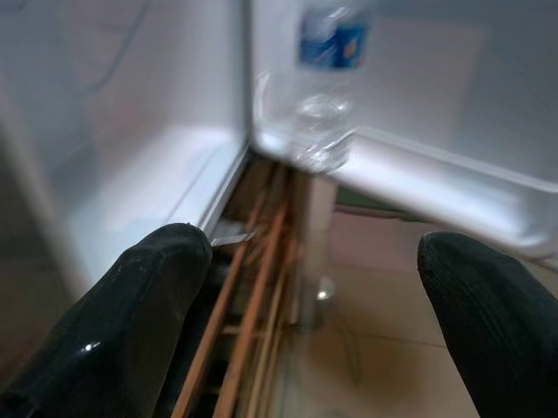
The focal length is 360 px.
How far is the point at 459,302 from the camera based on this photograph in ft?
0.256

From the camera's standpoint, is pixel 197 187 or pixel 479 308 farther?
pixel 197 187

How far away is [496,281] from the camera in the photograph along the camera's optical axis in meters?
0.069

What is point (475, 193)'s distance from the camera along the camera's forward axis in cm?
32.2

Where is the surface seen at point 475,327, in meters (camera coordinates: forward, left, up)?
(0.072, -0.040, -0.024)

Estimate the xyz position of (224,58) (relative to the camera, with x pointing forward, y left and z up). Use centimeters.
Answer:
(44.4, 7.1, 19.6)

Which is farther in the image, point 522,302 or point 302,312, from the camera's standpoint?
point 302,312

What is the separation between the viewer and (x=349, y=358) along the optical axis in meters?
0.954

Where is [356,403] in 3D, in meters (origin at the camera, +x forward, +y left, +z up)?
(0.872, -0.188, -0.477)

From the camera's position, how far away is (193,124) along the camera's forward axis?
0.494 m

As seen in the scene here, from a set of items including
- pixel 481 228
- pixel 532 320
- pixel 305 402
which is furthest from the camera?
pixel 305 402

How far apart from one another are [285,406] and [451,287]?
3.000ft

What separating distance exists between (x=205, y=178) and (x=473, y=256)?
0.365 meters

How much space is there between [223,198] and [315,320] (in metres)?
0.743

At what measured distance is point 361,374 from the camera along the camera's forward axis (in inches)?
36.27

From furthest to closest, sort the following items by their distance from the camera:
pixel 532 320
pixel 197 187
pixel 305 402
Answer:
1. pixel 305 402
2. pixel 197 187
3. pixel 532 320

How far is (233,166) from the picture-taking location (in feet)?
1.446

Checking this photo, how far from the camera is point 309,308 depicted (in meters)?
1.030

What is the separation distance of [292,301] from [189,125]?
1.833 feet

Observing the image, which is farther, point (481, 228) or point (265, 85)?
point (265, 85)

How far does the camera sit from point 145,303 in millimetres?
64

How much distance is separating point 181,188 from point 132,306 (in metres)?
0.346
